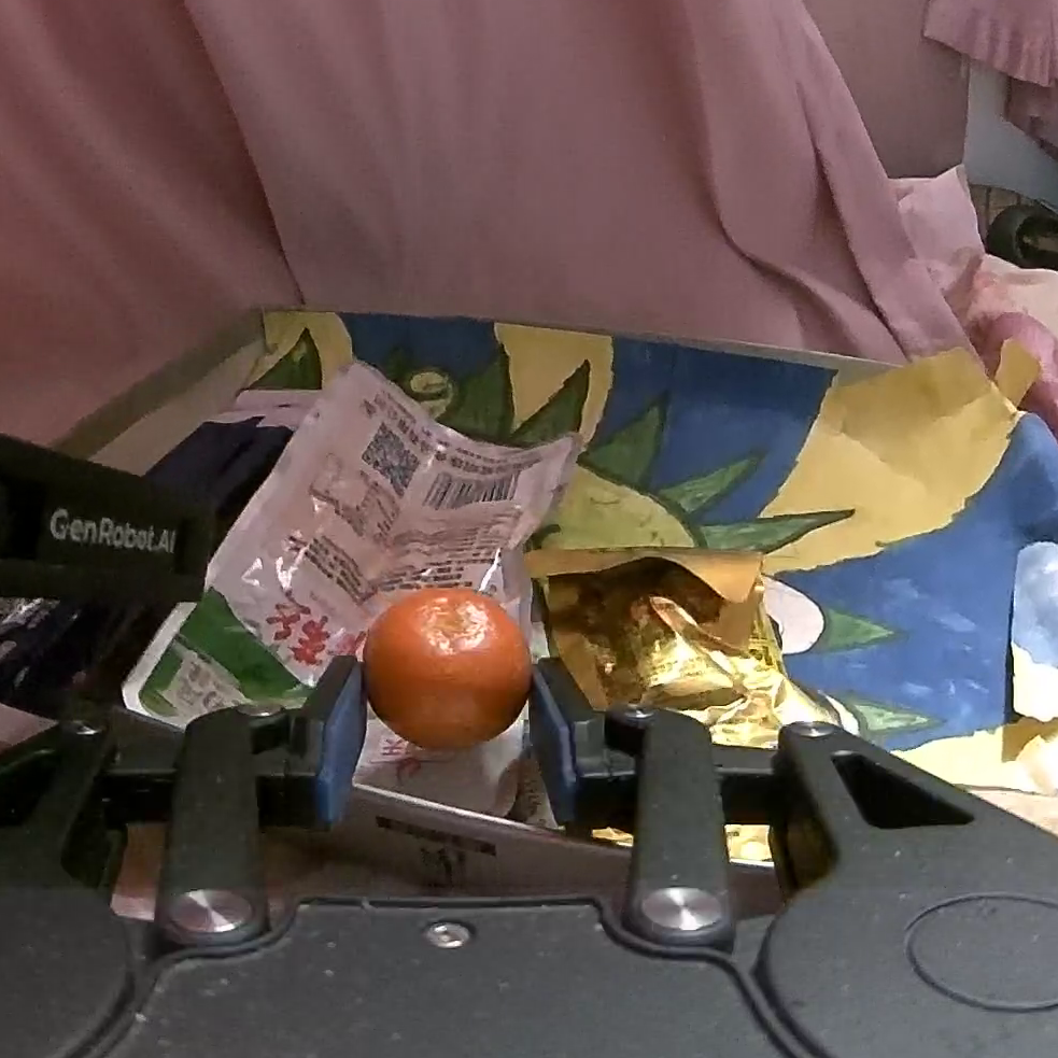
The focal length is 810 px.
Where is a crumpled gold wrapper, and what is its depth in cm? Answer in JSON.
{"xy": [664, 636], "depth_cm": 18.5}
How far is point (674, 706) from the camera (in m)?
0.169
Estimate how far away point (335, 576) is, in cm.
21.9
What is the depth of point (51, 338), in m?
0.353
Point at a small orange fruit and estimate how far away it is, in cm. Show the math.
Location: (446, 665)
Edges: (438, 589), (458, 752)
Span in pixels = √((458 - 438)² + (752 - 589)²) = 164 px
Actual span ≈ 2.8 cm
Depth = focal length · actual span / span in pixels = 810 · 2.8 / 164 = 13.8 cm
